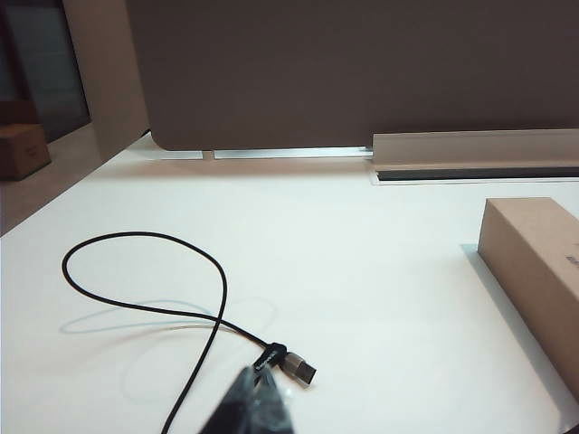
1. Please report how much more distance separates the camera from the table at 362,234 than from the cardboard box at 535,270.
6.9 inches
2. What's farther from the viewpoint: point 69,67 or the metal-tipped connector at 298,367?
Point 69,67
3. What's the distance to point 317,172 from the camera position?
28.6 inches
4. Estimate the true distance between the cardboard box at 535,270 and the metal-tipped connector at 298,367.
8.2 inches
